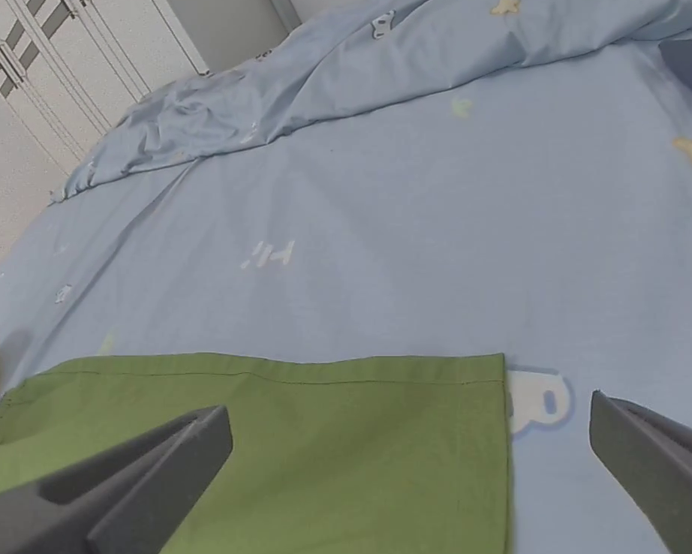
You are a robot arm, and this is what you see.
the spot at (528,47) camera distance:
33cm
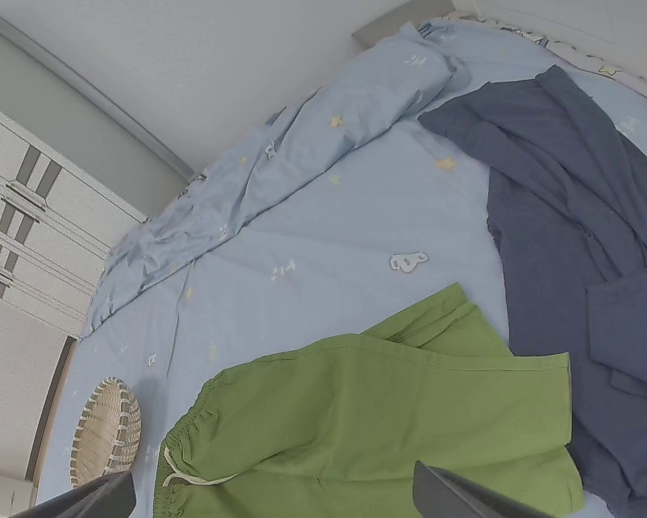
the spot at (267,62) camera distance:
138cm
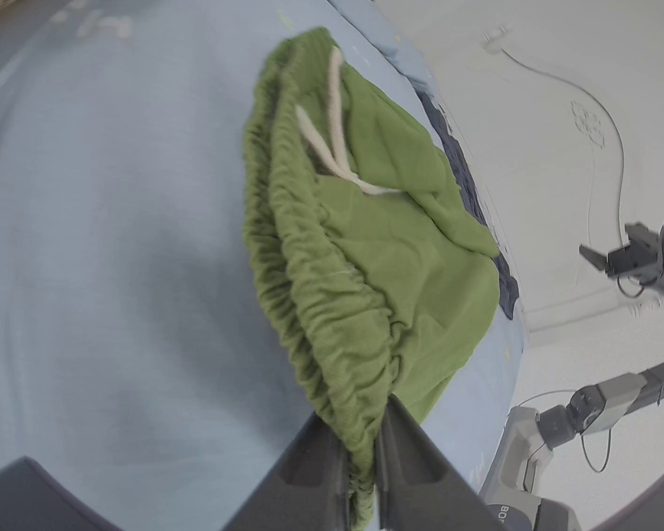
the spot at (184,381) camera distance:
7cm
